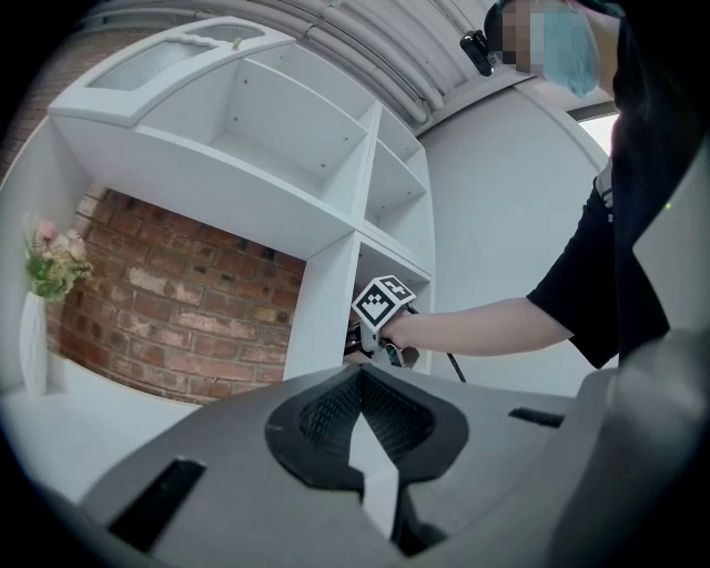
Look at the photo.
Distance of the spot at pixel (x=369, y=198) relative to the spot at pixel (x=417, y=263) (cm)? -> Straight-line distance, the spot at pixel (x=417, y=263) to the spot at pixel (x=369, y=198): 36.9 centimeters.
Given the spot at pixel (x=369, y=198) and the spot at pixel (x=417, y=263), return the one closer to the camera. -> Out of the spot at pixel (x=369, y=198) and the spot at pixel (x=417, y=263), closest to the camera is the spot at pixel (x=417, y=263).
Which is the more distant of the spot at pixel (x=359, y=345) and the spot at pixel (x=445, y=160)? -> Of the spot at pixel (x=359, y=345) and the spot at pixel (x=445, y=160), the more distant from the viewpoint is the spot at pixel (x=445, y=160).
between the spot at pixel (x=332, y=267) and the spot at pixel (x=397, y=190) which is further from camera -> Depth comparison of the spot at pixel (x=332, y=267) and the spot at pixel (x=397, y=190): the farther is the spot at pixel (x=397, y=190).
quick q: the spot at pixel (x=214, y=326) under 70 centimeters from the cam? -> Yes
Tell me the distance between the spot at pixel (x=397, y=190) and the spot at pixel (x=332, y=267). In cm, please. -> distance from the spot at pixel (x=397, y=190) to the spot at pixel (x=332, y=267) is roughly 43.4 centimeters
